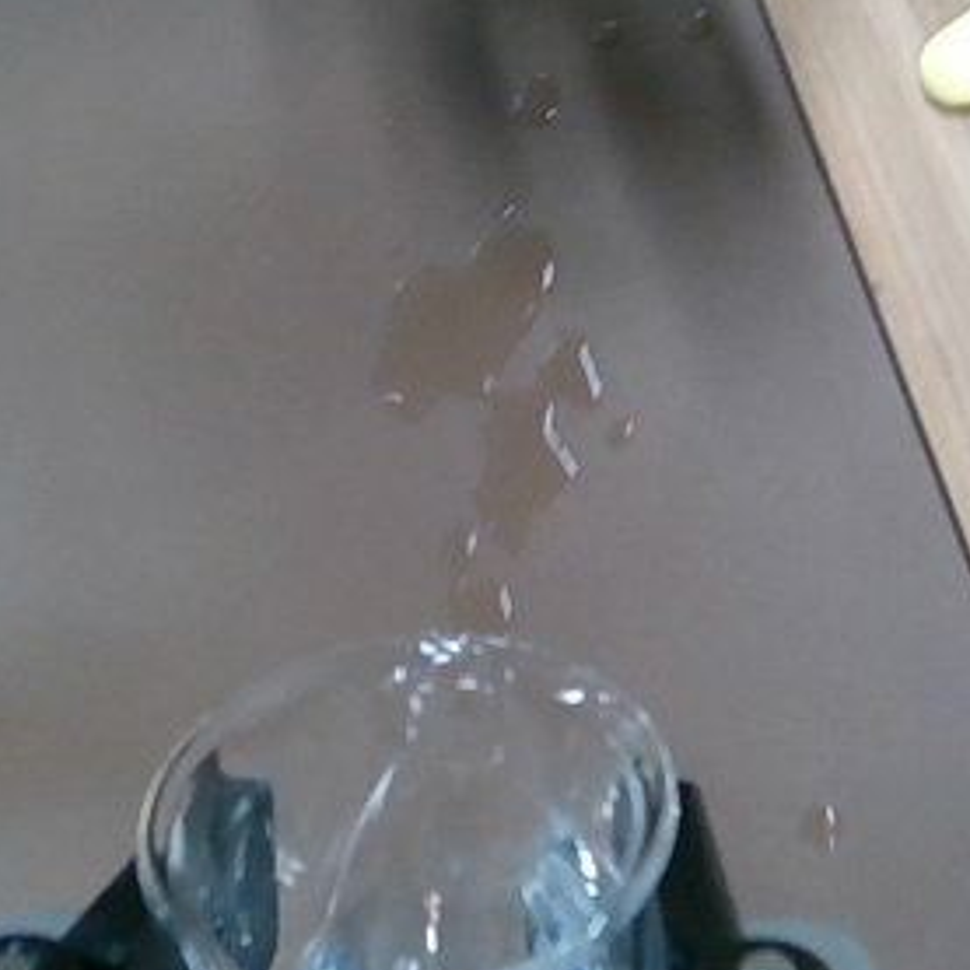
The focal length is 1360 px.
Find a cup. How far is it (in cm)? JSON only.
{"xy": [404, 852], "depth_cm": 15.8}
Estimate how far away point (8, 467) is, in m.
0.457
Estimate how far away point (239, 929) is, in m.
0.144
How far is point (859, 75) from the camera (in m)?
0.359
